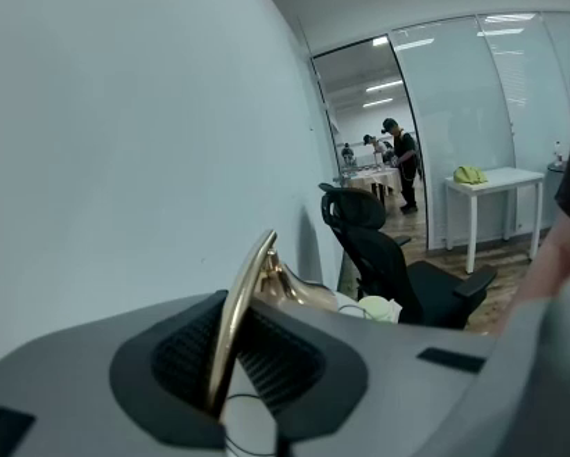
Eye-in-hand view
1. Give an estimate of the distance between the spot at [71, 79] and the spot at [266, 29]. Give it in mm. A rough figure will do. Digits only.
1090
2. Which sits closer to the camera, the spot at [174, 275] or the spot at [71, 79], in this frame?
spot at [71, 79]
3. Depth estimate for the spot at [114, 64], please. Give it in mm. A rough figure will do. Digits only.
161
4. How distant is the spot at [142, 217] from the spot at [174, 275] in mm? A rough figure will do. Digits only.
101
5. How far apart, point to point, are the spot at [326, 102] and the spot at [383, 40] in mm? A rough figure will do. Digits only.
918
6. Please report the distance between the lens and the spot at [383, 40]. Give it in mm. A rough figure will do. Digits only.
1643
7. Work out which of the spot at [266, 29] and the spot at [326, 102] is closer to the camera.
spot at [266, 29]
